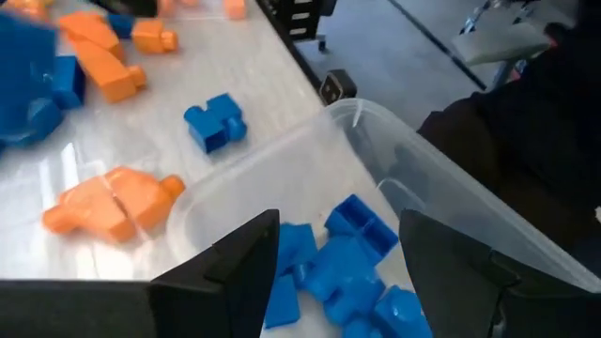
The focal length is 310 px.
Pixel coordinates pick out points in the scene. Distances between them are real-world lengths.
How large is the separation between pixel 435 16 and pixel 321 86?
239.8 cm

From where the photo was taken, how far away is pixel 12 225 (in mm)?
295

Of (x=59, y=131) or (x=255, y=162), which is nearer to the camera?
(x=255, y=162)

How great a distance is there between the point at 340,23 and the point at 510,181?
1.792m

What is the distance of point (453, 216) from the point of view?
9.77 inches

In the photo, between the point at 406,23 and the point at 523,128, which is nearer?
the point at 523,128

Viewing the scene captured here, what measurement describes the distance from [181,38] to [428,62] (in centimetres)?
190.3

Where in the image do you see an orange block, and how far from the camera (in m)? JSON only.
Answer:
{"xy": [108, 201], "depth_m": 0.290}

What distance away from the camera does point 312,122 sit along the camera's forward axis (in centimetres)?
22.7

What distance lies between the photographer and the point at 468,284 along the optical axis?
2.63 inches

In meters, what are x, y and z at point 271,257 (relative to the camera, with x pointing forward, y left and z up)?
(0.093, 0.010, -0.026)

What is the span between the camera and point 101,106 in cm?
39.0

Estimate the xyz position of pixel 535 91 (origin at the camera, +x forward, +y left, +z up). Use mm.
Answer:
(648, -501, 173)

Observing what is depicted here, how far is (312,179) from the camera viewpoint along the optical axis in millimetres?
379

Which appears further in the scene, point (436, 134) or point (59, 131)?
point (436, 134)

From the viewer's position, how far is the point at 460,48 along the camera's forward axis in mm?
737

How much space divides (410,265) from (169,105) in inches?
15.63

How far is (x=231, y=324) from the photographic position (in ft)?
0.202
